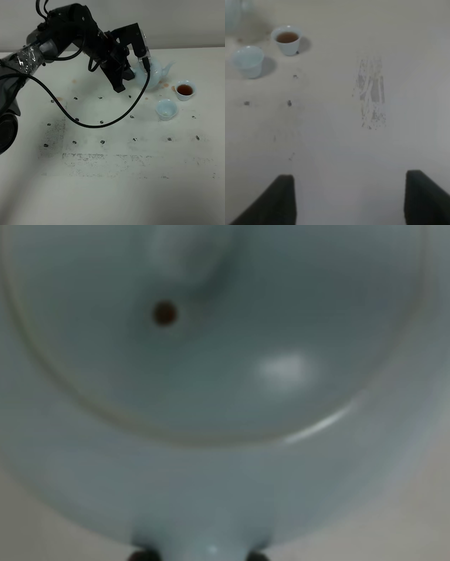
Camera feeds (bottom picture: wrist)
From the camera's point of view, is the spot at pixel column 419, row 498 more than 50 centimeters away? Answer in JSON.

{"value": false}

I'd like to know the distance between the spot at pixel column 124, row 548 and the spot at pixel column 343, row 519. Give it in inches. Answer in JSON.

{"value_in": 2.1}

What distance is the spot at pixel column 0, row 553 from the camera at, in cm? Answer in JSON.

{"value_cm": 21.5}

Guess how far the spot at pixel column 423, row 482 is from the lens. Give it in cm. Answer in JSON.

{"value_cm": 21.2}

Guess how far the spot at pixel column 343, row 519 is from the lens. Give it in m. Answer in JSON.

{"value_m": 0.209}

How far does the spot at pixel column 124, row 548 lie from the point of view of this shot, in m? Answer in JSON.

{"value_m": 0.214}

